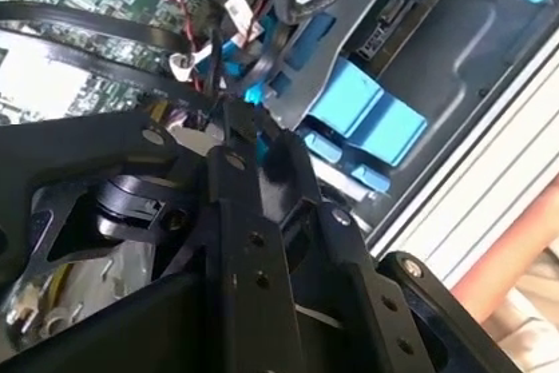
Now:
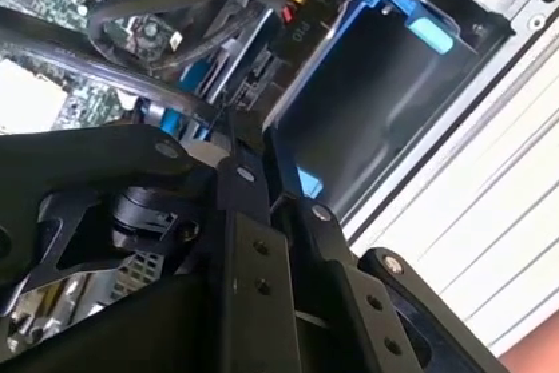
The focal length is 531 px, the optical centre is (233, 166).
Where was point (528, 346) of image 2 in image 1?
hidden
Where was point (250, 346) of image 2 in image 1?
on the gripper
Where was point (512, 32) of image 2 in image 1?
out of view
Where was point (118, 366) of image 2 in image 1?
on the gripper
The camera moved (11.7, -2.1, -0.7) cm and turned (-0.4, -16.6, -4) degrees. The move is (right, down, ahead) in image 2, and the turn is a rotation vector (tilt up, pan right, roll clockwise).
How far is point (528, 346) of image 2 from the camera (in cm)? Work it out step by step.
Match in image 1: hidden, so can't triangulate
Depth ≈ 58.5 cm
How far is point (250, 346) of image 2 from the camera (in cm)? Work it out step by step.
Match in image 1: it moves with the camera, so can't triangulate
Depth ≈ 7.0 cm
